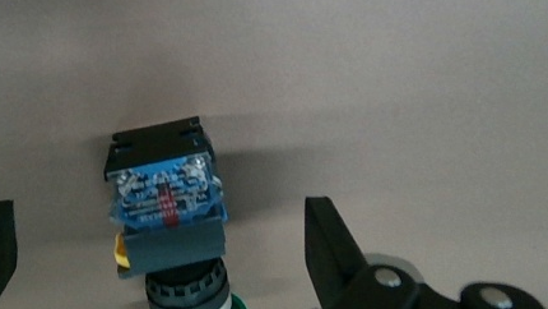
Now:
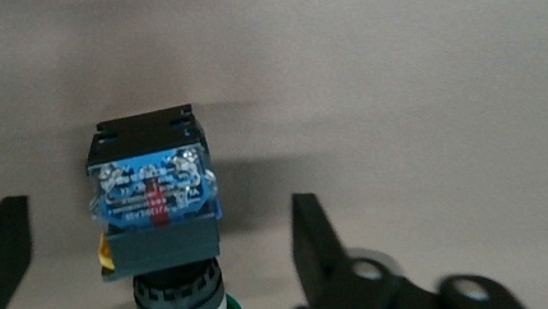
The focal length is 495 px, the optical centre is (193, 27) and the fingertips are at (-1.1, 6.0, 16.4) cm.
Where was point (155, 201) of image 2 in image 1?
[167, 204]
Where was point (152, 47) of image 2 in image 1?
[163, 64]
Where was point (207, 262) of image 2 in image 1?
[213, 261]
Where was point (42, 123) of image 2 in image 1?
[60, 132]
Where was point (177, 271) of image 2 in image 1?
[186, 269]
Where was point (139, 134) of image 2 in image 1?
[152, 144]
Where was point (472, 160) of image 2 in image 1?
[470, 155]
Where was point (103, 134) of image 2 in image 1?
[119, 144]
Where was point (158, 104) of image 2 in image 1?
[169, 115]
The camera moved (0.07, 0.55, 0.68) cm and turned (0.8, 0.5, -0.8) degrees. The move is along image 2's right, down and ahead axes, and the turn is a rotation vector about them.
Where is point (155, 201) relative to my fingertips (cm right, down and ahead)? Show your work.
Same point in image 1: (167, 204)
Lens distortion: small
With the camera's turn undone = (167, 204) rotated by (-0.8, -0.5, 0.8) degrees = (160, 212)
Disparity in y = 212 - 201 = 11 px
Pixels from centre = 212 - 27 = 185 px
Depth = (focal length * move down - pixels from centre * move ahead) / disparity = (495 * 0.55 - 185 * 0.68) / 11 = (272.25 - 125.8) / 11 = 146.45 / 11 = 13.3 cm
Right of the camera = (x - centre x) * depth / focal length = (155 - 193) * 13.3 / 495 = -1.0 cm
Down from the camera = (y - centre y) * depth / focal length = (201 - 27) * 13.3 / 495 = 4.7 cm
Offset = (right, down, depth) - fingertips = (-1.0, 4.7, 13.3) - (-1.1, 6.0, 16.4) = (0.1, -1.3, -3.1) cm
Between the fingers? maybe
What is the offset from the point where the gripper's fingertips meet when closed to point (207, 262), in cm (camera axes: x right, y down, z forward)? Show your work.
Same point in image 1: (213, 261)
Lens distortion: small
With the camera's turn undone = (213, 261) rotated by (-0.8, -0.5, 0.8) degrees = (205, 270)
Disparity in y = 270 - 262 = 8 px, too small to triangulate
Depth by eye ≈ 14.8 cm
Right of the camera = (x - centre x) * depth / focal length = (207 - 193) * 14.8 / 495 = 0.4 cm
Down from the camera = (y - centre y) * depth / focal length = (262 - 27) * 14.8 / 495 = 7.0 cm
Offset = (right, down, depth) - fingertips = (0.4, 7.0, 14.8) - (-1.1, 6.0, 16.4) = (1.5, 1.0, -1.6) cm
Between the fingers? yes
